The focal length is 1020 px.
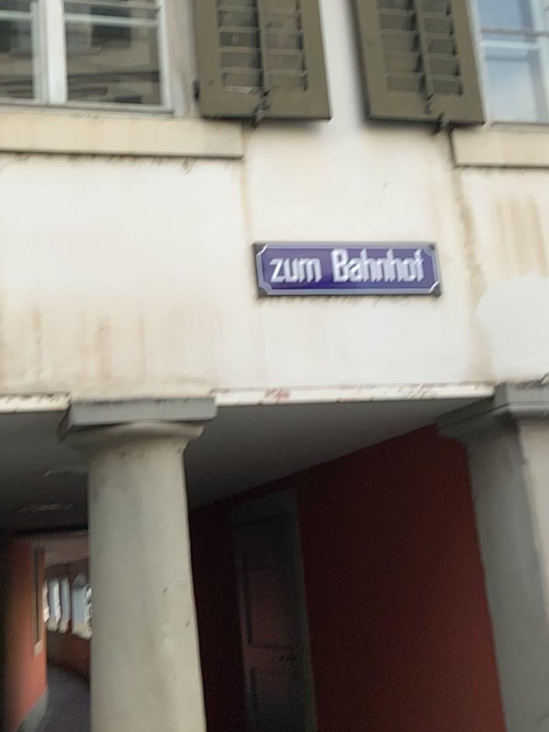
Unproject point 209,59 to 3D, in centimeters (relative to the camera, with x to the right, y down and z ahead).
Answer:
(-25, -118, 386)

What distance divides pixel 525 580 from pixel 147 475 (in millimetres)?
1547

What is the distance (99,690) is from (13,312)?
1285mm

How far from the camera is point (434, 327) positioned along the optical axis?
3955 mm

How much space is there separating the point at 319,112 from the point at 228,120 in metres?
0.38

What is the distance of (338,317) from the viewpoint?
12.6 feet

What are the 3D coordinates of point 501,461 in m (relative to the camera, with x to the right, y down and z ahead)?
(0.90, 0.37, 4.11)

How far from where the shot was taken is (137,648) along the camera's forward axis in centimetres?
339

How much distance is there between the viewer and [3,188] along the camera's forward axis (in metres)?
3.59

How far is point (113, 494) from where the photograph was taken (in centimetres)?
351

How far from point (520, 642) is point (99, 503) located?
173 cm

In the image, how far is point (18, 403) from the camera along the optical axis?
3.43 m

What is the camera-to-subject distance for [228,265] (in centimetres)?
376

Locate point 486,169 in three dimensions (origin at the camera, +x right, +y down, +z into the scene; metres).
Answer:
(0.87, -0.81, 4.18)

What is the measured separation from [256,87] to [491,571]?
2.13 metres

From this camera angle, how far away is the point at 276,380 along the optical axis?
12.2 feet

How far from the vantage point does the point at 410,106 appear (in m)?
4.10
